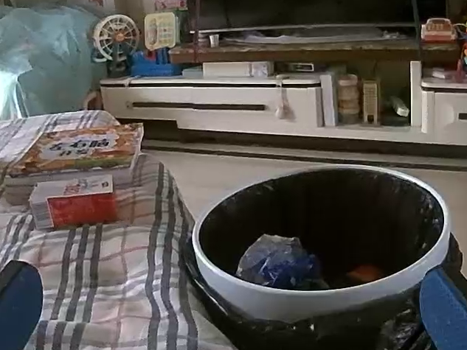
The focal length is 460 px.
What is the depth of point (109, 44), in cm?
227.0
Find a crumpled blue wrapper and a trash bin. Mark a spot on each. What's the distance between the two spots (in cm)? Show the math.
Crumpled blue wrapper: at (282, 262), depth ~ 29.5 cm
Trash bin: at (429, 255), depth ~ 26.5 cm
Gap across the image ~ 9.4 cm
Depth gap = 29.5 - 26.5 = 3.0 cm
Straight-line distance = sqrt(gap across the image**2 + depth gap**2) = sqrt(9.4**2 + 3.0**2) = 9.9 cm
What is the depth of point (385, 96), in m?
1.836
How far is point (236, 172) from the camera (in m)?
1.833
